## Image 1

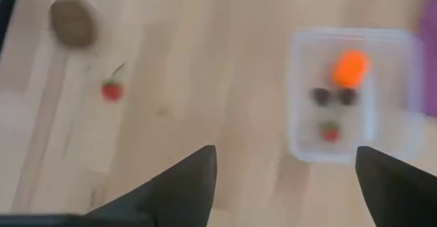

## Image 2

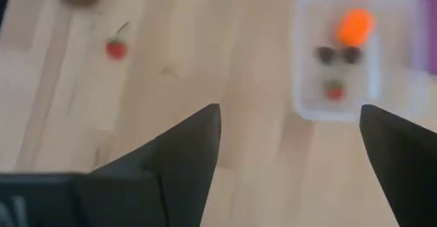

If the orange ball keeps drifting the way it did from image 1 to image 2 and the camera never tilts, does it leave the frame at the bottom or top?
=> top
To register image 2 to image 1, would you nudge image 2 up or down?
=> down
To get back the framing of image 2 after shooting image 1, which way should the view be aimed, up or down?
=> down
